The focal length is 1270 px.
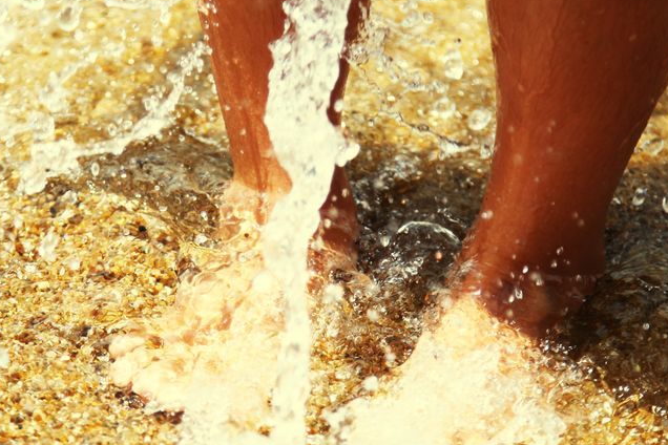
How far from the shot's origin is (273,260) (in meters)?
1.81

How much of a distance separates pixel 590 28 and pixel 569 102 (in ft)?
0.31

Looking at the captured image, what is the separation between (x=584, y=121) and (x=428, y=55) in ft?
3.34

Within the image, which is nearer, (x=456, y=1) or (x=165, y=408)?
(x=165, y=408)

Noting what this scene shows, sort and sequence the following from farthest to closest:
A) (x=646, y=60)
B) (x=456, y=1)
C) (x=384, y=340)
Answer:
(x=456, y=1) > (x=384, y=340) > (x=646, y=60)

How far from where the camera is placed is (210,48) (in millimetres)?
1789

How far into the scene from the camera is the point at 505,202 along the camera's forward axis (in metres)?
1.68

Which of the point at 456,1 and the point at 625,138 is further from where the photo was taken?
the point at 456,1

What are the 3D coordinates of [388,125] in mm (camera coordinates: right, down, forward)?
(98, -177, 2356)

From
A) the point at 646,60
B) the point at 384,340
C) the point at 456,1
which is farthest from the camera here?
the point at 456,1

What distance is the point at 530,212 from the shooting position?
167cm

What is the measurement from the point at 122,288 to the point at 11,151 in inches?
17.1

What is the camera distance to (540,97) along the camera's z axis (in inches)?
62.1

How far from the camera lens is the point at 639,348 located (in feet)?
5.91

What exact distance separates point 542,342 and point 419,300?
0.73 feet

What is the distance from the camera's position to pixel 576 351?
1.79 meters

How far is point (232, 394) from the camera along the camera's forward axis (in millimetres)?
1711

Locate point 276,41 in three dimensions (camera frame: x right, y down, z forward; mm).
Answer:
(-78, -244, 1737)

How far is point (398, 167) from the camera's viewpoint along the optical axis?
2245 millimetres

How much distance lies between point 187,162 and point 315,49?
52 centimetres

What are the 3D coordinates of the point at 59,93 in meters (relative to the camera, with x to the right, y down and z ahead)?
(-0.51, -0.24, 2.37)

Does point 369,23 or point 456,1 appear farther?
point 456,1

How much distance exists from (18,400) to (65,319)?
0.18 m
